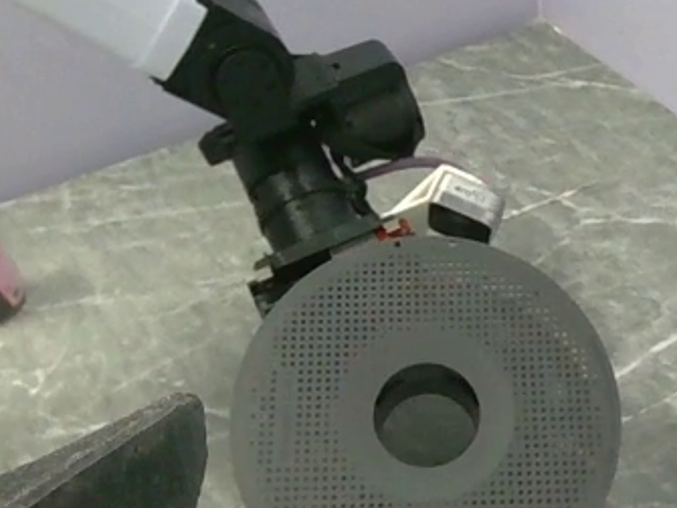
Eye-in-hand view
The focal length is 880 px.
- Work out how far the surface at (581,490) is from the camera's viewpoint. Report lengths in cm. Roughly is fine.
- 40 centimetres.
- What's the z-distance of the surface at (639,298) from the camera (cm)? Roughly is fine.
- 62 centimetres.
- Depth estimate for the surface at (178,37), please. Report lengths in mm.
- 481 millimetres.
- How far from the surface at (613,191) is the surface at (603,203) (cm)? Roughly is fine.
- 2 centimetres.
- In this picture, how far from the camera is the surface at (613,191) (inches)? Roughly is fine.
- 28 inches.
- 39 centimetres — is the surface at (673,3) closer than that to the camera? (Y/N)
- N.
